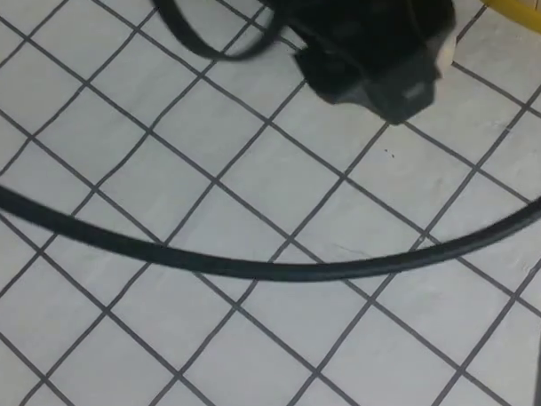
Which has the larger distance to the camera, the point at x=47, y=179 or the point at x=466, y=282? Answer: the point at x=47, y=179
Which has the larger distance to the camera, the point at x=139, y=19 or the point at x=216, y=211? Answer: the point at x=139, y=19
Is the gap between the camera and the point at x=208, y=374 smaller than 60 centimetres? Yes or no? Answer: yes
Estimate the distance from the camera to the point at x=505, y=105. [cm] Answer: 38.6 centimetres
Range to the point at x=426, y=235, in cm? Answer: 37.0 centimetres
